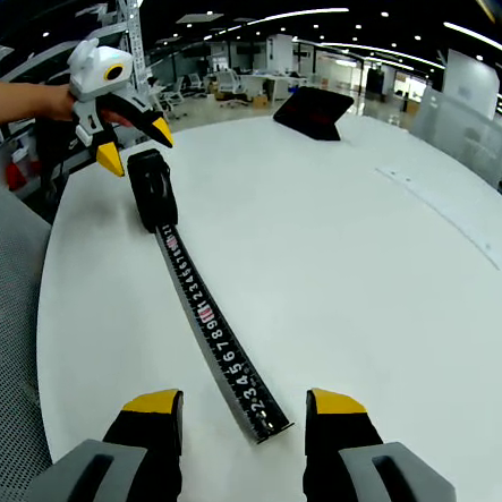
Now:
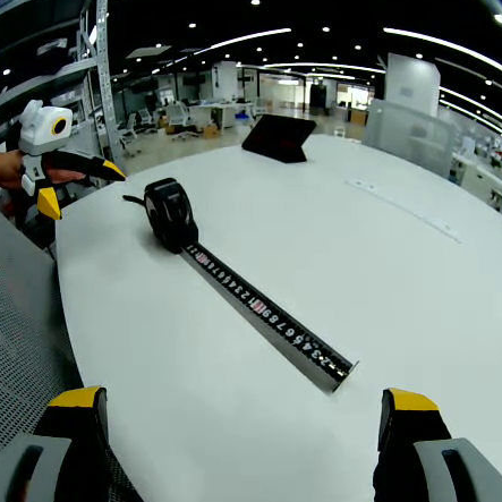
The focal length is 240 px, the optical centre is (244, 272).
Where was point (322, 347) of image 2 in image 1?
[259, 387]
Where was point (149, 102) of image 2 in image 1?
[200, 67]
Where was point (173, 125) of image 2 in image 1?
[223, 91]
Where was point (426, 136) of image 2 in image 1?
[480, 140]
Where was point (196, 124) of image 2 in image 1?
[246, 92]
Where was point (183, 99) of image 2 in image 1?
[235, 67]
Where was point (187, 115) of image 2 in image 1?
[238, 83]
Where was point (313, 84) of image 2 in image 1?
[371, 68]
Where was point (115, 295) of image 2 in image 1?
[84, 271]
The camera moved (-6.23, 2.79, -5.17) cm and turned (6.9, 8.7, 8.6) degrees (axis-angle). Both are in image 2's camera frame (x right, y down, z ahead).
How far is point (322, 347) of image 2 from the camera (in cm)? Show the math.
Match in image 1: (259, 387)
Lens distortion: too large to triangulate
Depth by eye ≈ 18.3 cm
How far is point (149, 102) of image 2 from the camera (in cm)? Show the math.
Match in image 1: (200, 67)
Lens distortion: too large to triangulate
Depth by eye ≈ 421.5 cm
